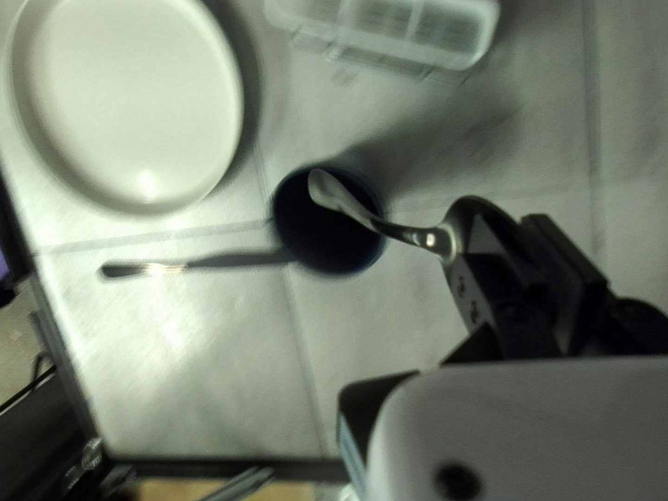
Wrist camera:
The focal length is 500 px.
If I'm looking through this camera, how far away is the point at x=227, y=266 (inches)? Leave out the unit.
21.2
what depth is the point at x=567, y=392 at
Measure in inches. Leave out the unit.
3.1
How far off is the point at x=664, y=45 from whoever took this picture (inches)? Leave out the unit.
16.0
How far away from the viewer does the point at x=423, y=110 sit (inches)? Leave out the unit.
17.7
The point at x=554, y=217 — depth (inches)? Leave out the unit.
18.2
what is distance of the point at x=325, y=39 to the camera
Measure in inches. Leave out the unit.
17.5
